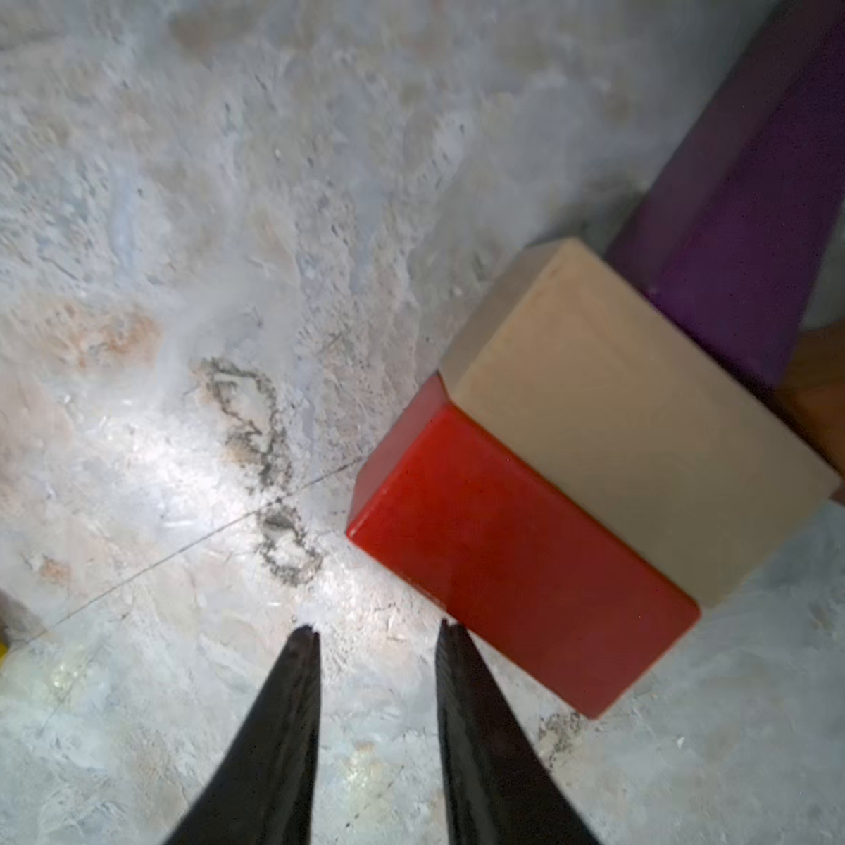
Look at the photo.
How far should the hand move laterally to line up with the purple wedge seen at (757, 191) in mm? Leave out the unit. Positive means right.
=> +59
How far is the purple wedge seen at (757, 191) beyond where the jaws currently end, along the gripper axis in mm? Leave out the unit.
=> 17
